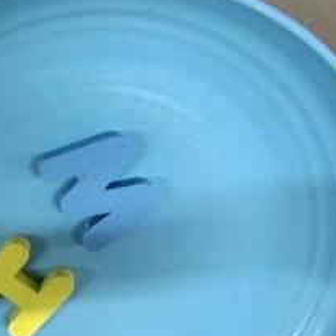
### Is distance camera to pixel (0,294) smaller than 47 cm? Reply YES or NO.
YES

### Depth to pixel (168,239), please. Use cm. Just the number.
23.2

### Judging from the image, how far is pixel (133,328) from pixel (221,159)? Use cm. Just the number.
7.3

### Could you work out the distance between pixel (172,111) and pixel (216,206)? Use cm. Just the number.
3.9

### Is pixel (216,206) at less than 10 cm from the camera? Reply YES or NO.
NO

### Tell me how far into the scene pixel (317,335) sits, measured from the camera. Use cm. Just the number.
24.5

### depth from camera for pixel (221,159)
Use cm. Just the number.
22.5

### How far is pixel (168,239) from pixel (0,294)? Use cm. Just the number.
6.4

